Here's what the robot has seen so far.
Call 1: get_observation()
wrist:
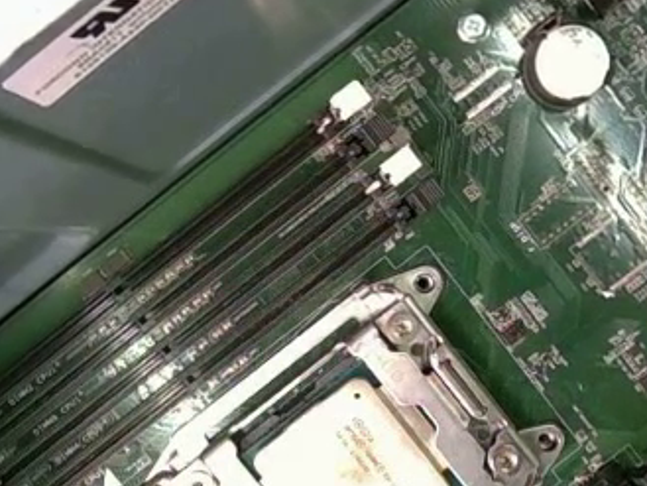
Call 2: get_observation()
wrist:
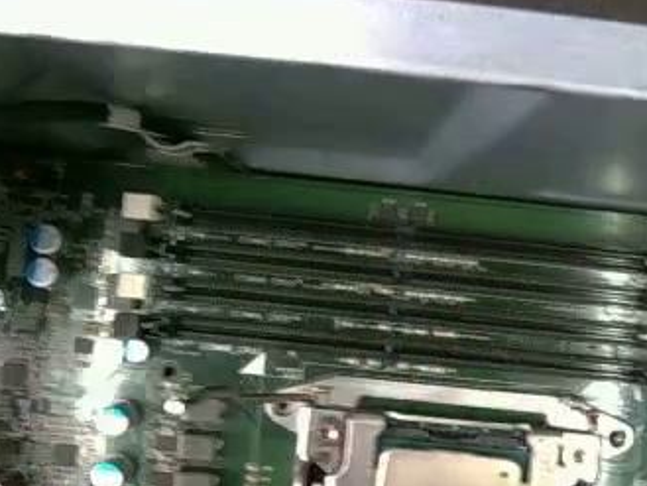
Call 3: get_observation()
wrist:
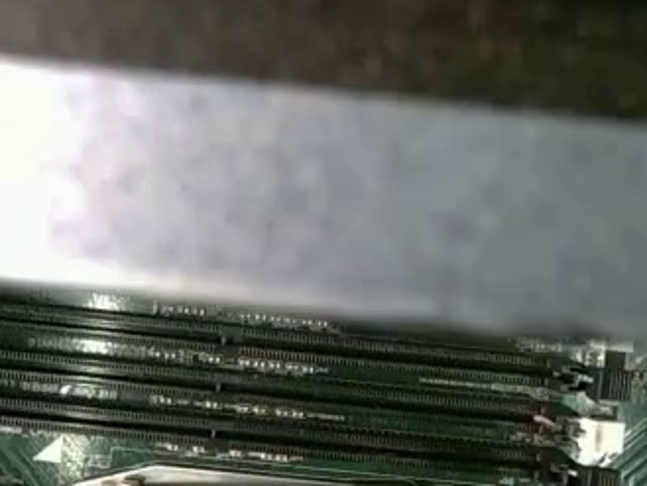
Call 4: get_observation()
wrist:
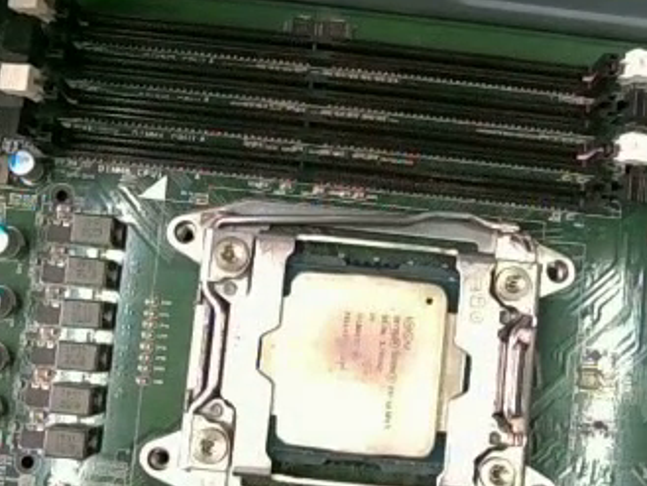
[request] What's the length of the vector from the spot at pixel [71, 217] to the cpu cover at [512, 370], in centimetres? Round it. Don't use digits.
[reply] Twelve centimetres
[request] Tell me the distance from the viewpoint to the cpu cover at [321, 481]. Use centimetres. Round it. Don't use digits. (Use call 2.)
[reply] Twenty-one centimetres
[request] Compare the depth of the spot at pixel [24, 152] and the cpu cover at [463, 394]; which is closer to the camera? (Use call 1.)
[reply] The spot at pixel [24, 152]
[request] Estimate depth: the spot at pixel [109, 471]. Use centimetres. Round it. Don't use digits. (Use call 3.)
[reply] Seventeen centimetres
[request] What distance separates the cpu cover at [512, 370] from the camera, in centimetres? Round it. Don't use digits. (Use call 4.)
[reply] Nineteen centimetres
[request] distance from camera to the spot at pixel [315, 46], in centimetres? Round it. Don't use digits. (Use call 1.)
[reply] Twenty centimetres
